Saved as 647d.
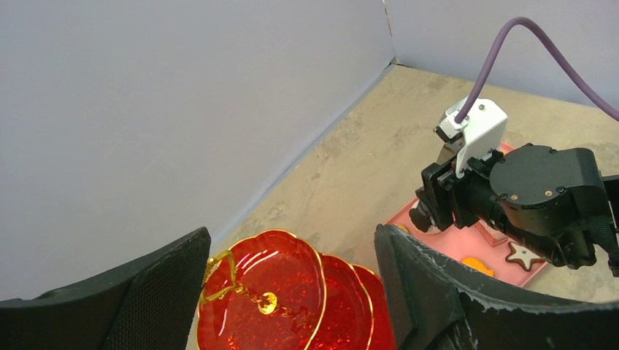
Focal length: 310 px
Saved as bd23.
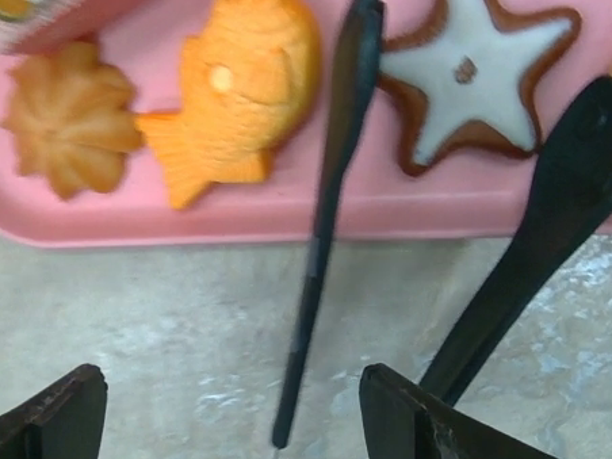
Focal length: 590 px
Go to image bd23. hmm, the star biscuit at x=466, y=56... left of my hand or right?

Right.

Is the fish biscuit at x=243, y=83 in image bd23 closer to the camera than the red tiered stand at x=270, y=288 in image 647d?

Yep.

